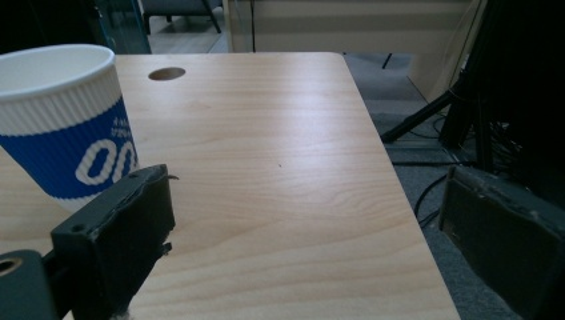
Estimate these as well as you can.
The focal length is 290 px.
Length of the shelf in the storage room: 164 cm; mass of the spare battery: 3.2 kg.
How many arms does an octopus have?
Eight arms

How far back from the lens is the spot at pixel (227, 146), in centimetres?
~25.9 cm

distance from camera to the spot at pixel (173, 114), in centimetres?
~30.7 cm

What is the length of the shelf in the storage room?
The shelf in the storage room is 164 cm long.

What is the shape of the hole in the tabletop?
Round

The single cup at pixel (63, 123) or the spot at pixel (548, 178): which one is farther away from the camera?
the spot at pixel (548, 178)

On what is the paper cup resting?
On the wooden table

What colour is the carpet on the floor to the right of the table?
The carpet is grey.

